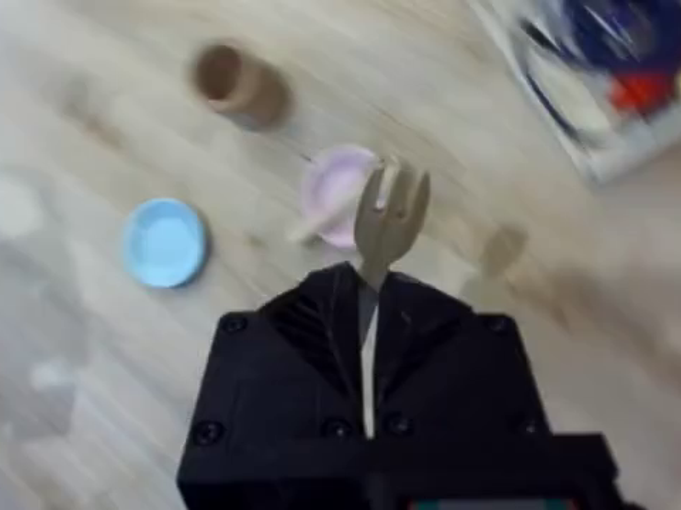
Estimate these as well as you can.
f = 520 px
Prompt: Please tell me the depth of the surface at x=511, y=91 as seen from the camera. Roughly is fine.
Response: ~15 in

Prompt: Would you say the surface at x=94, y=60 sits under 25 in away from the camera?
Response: yep

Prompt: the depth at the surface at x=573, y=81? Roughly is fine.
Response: ~15 in

